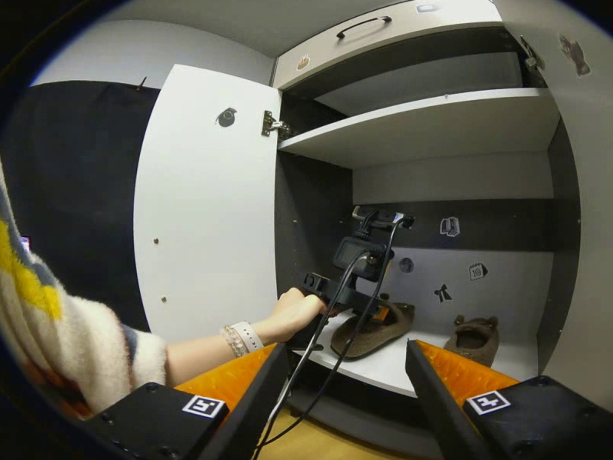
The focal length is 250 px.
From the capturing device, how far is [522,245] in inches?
13.99

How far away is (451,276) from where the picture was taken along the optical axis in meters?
0.470

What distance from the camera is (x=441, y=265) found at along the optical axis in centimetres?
49.0

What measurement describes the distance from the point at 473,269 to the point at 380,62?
0.519 metres

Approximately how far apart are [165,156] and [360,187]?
1.618ft

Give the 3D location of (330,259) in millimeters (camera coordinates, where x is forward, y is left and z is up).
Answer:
(601, -59, -84)

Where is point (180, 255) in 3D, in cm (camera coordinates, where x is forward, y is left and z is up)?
(34.9, 20.0, -4.2)

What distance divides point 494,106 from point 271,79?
1.576 feet

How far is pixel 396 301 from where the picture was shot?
57.0cm

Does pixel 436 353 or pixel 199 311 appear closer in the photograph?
pixel 436 353

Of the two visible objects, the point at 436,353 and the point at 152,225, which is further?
the point at 152,225

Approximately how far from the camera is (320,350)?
0.426 m

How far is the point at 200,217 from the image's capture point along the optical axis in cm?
37.2

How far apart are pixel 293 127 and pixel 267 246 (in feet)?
0.970

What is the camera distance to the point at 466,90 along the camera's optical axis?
0.388 metres

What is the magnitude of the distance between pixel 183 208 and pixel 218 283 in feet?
0.499

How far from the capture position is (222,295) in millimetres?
395

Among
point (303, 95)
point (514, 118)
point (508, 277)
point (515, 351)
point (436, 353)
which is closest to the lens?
point (436, 353)

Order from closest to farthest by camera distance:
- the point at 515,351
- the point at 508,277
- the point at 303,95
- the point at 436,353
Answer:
the point at 436,353, the point at 515,351, the point at 508,277, the point at 303,95

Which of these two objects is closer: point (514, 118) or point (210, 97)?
point (514, 118)

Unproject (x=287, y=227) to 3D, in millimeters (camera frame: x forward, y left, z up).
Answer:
(501, 40, 6)

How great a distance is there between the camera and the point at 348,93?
0.494 m

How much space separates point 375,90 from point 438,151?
0.723 ft
